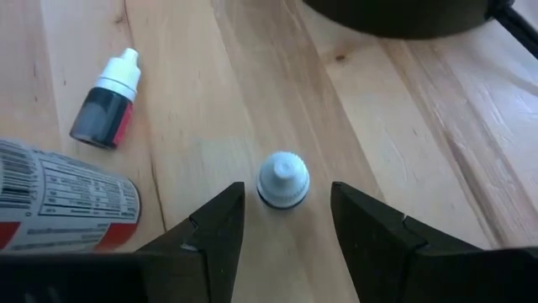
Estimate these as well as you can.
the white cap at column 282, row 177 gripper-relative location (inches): left: 0.2 / up: 0.7 / back: 0.8
